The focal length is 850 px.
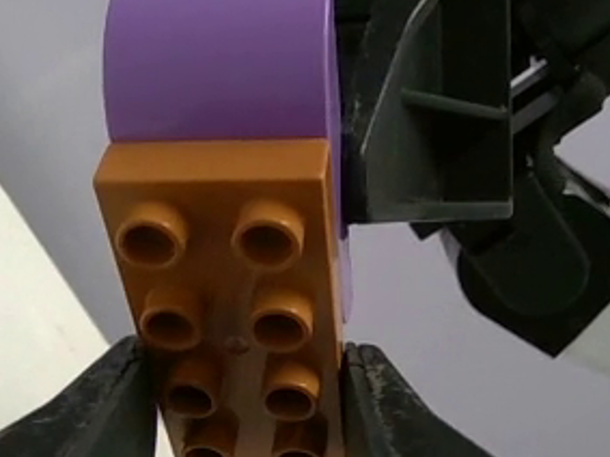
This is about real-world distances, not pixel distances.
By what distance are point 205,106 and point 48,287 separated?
23.36 inches

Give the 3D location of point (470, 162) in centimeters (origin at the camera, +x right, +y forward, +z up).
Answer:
(3.9, 20.0, 1.5)

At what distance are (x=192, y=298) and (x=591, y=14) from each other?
0.668 ft

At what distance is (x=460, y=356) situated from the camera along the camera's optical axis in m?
0.74

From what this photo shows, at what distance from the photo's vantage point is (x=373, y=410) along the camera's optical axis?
0.11 meters

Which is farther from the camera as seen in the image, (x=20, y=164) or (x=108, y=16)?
(x=20, y=164)

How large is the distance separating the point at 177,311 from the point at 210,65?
36 millimetres

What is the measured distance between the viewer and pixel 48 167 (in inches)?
29.70

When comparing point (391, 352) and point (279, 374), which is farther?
point (391, 352)

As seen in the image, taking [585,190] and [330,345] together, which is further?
[585,190]

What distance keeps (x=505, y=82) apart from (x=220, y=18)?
0.10 m

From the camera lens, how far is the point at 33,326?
24.57 inches

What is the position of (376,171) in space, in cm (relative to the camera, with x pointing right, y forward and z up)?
(1.2, 14.3, 0.9)

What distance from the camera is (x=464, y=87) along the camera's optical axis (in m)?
0.20

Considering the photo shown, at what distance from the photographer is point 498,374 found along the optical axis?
2.419 ft

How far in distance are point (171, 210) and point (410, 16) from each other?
0.07m

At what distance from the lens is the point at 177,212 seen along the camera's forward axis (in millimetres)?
117

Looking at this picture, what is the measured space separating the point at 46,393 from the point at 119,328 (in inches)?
7.19

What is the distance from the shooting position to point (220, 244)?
0.398 feet

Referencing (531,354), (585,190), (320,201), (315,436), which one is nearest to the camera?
(320,201)

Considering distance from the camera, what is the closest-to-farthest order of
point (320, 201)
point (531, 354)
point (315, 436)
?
1. point (320, 201)
2. point (315, 436)
3. point (531, 354)

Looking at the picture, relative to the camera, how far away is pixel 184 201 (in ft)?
0.38

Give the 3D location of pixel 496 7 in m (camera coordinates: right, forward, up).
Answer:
(0.044, 0.199, 0.051)
